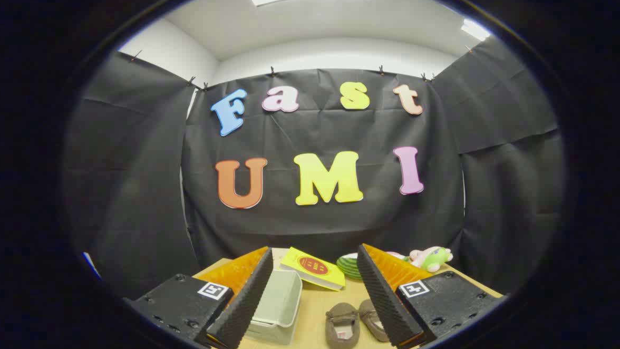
Which has the lower depth value, the pale green-white storage box at (279, 307) or the pink-and-green plush toy at (432, 258)?
the pale green-white storage box
Which has the lower depth value, the wooden table at (318, 309) or the yellow book at (313, 268)?
the wooden table
Which has the lower depth value, the point at (397, 278) or the point at (399, 118)?
the point at (397, 278)
Which has the lower depth value, the point at (332, 78) or the point at (322, 251)?
the point at (322, 251)
Which has the lower depth value, the point at (214, 165) or the point at (218, 100)?
the point at (214, 165)
